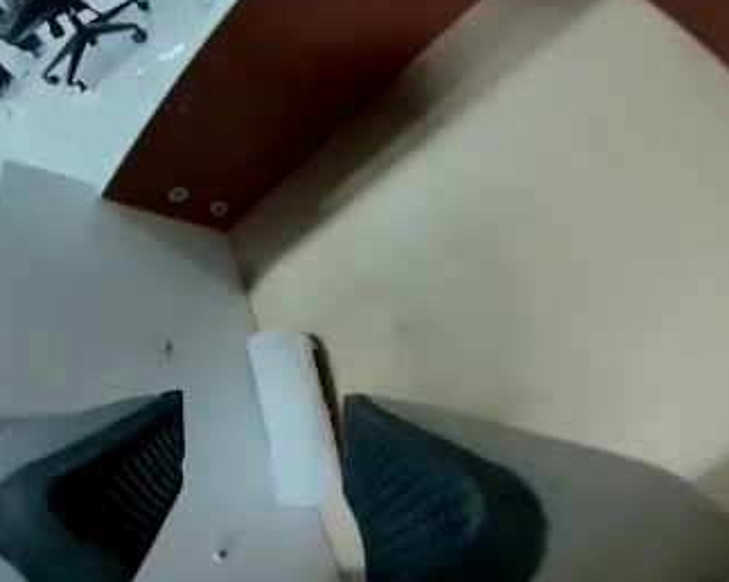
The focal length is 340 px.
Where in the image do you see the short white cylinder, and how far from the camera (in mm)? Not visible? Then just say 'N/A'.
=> [292, 420], 183 mm
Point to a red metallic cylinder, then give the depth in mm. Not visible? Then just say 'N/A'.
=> N/A
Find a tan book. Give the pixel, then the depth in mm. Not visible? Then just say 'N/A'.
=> N/A
